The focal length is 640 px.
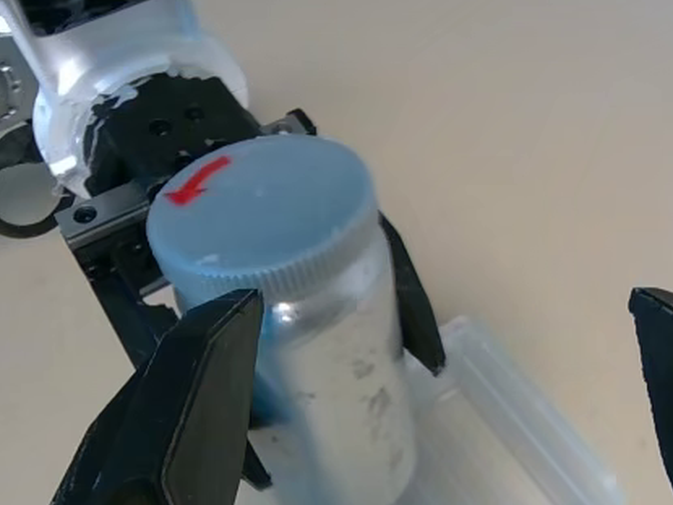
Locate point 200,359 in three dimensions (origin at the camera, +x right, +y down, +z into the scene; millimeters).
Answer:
(-20, 16, 96)

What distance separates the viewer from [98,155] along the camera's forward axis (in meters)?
0.20

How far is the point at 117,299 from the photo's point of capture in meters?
0.18

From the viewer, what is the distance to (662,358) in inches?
4.11

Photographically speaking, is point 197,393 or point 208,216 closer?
point 197,393

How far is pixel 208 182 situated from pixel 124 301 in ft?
0.15

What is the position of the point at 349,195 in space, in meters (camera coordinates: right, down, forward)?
(0.003, -0.013, 0.147)

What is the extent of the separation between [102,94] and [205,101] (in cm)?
3.0

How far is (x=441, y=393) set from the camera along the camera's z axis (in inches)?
11.81

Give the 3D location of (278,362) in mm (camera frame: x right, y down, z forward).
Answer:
(-13, 25, 148)

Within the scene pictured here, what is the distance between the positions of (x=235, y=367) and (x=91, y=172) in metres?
0.12

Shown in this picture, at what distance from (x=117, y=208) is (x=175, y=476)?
0.11m

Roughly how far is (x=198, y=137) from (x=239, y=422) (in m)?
0.10

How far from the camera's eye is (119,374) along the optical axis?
0.33m

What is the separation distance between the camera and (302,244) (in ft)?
0.45

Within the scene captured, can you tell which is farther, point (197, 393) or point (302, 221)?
point (302, 221)

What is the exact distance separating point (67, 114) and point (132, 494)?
6.04 inches

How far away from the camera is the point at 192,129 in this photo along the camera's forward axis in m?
0.19

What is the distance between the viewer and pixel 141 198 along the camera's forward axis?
178 millimetres

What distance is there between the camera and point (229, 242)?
0.457 ft
